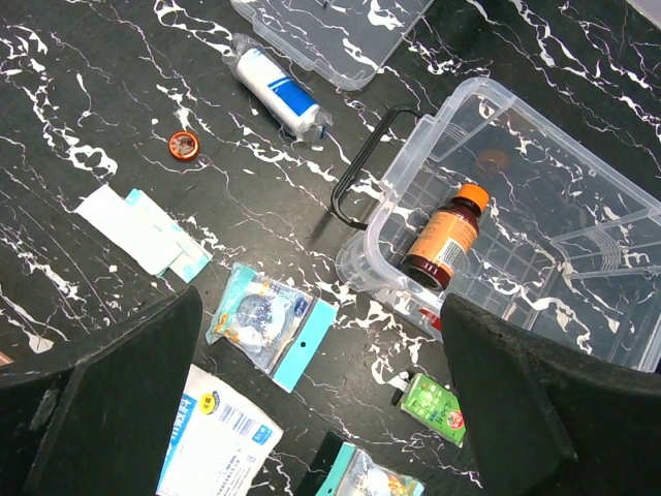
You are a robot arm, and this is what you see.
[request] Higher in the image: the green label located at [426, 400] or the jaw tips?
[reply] The jaw tips
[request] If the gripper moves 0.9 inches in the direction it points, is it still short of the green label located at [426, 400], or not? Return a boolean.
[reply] True
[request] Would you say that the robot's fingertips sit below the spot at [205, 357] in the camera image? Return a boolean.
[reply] False
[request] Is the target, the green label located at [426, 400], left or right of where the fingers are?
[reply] right
